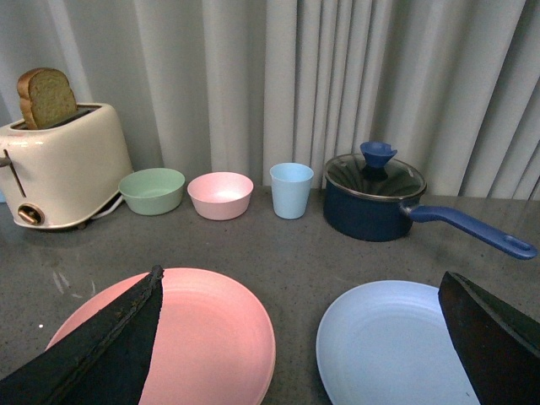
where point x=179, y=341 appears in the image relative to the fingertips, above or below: below
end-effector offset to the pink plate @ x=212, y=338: 0.07 m left, 0.24 m down, 0.17 m forward
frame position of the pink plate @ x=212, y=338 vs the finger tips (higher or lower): lower
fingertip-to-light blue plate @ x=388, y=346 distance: 0.33 m
